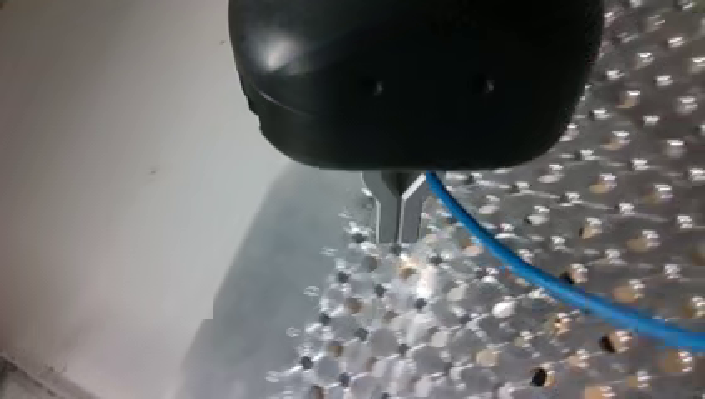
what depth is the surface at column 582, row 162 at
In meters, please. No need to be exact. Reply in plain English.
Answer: The depth of the surface at column 582, row 162 is 0.21 m.
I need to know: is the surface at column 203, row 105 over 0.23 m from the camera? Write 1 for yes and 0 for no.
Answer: 1
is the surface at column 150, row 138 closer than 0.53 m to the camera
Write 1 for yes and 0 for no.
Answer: 1
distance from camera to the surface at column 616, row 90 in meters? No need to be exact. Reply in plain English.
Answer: Along the camera's viewing axis, the surface at column 616, row 90 is 0.22 m out.
